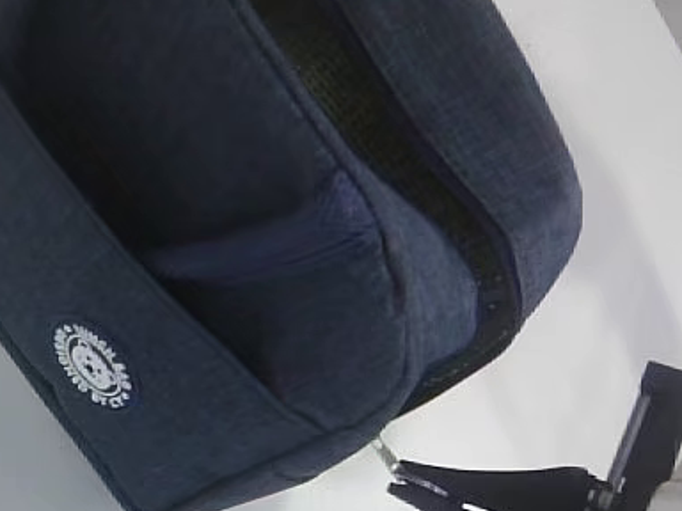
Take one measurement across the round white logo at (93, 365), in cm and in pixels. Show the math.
Physical size ≈ 3.8 cm
Opposite edges: (58, 322), (128, 406)
Size in pixels = √((128 − 58)² + (406 − 322)²) = 109 px
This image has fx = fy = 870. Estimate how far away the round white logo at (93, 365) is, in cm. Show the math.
Distance = focal length × physical size / size in pixels = 870 × 3.8 / 109 = 30.3 cm
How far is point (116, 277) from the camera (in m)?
0.268
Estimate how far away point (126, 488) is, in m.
0.363
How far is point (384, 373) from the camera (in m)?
0.249
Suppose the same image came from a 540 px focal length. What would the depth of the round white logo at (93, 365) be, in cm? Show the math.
Distance = focal length × physical size / size in pixels = 540 × 3.8 / 109 = 18.8 cm
